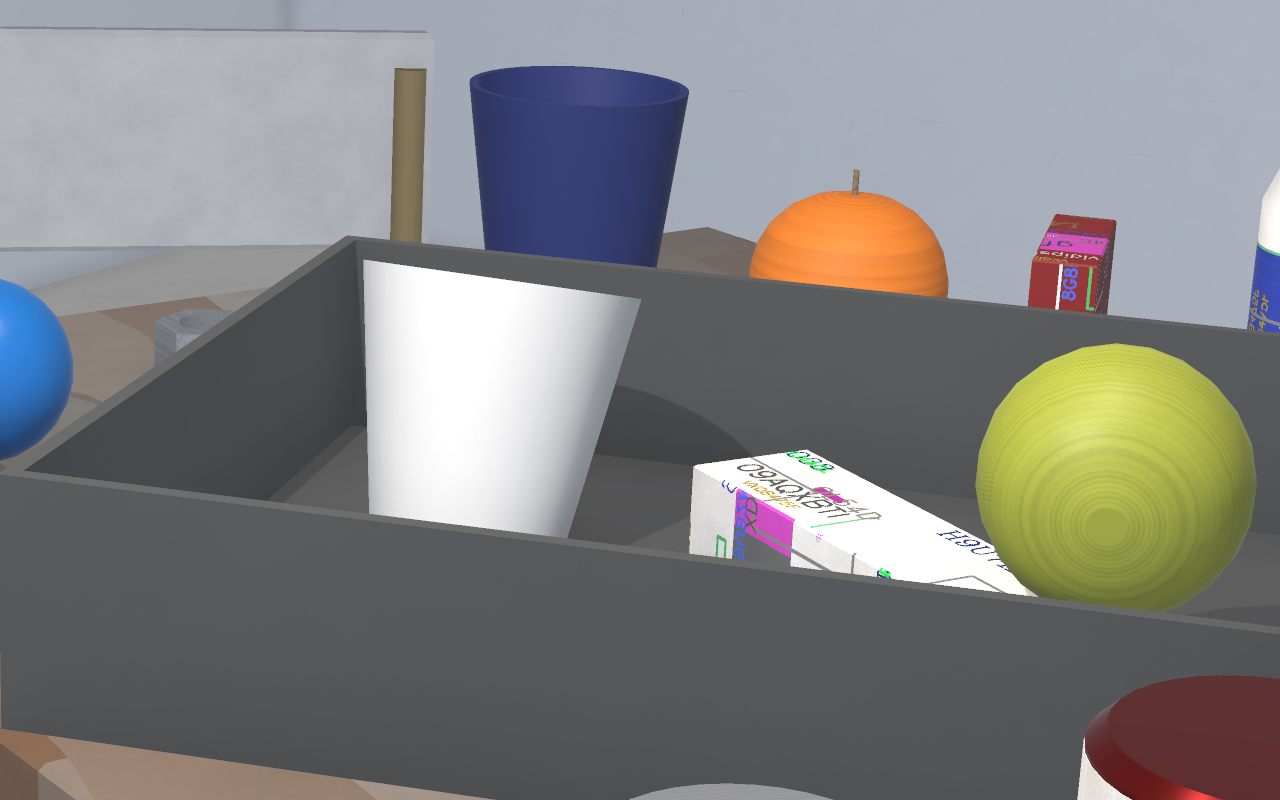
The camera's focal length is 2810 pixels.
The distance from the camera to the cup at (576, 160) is 113.6 centimetres.
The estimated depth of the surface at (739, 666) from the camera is 73.0 centimetres.
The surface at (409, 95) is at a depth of 242.0 centimetres.
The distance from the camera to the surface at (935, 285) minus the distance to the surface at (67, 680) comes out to 36.3 centimetres.
